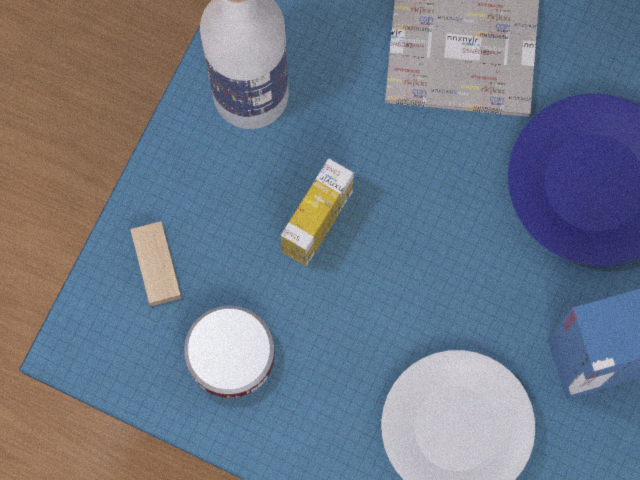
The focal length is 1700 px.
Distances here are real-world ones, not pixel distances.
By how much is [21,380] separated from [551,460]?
95.2 centimetres

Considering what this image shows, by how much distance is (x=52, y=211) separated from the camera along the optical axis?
238.7cm

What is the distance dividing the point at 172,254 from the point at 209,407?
0.155 metres

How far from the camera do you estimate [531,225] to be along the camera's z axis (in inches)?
65.11

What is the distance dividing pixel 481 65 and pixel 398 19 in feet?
0.314

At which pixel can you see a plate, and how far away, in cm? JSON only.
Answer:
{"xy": [458, 420], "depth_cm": 162.3}

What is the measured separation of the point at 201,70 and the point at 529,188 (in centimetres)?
34.8

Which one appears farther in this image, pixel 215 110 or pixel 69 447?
pixel 69 447

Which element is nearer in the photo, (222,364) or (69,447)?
(222,364)

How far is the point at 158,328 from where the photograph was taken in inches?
64.86

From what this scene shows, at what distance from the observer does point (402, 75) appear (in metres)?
1.696

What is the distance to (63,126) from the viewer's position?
7.924 ft

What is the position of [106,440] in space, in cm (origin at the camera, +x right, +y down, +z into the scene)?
(-29.0, 27.3, 231.3)

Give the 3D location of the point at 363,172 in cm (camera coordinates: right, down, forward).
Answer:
(4.3, -6.7, 168.3)

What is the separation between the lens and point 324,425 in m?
1.626

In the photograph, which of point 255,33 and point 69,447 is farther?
point 69,447

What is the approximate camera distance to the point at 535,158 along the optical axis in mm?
1676

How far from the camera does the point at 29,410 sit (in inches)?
91.42

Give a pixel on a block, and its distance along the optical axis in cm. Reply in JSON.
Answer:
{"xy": [155, 263], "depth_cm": 164.6}
